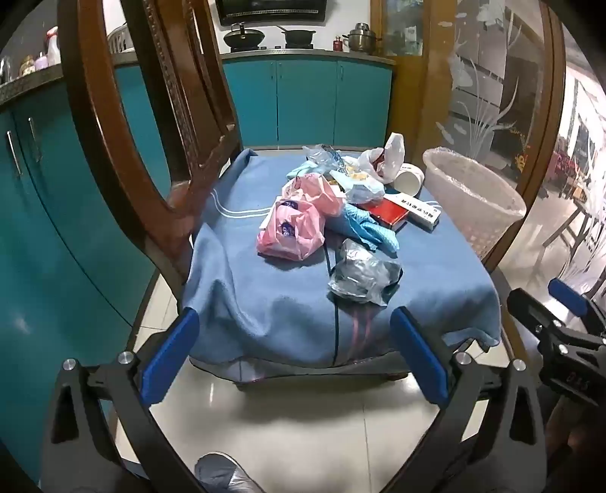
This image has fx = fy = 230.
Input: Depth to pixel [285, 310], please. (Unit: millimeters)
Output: 237 millimeters
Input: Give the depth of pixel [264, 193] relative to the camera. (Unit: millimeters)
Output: 403 millimeters
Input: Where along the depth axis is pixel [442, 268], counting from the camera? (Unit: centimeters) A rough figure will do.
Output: 26 centimeters
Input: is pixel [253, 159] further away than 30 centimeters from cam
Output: yes
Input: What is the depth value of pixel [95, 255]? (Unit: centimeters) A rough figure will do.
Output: 43 centimeters
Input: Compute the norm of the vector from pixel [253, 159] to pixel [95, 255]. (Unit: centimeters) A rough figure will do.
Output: 47 centimeters
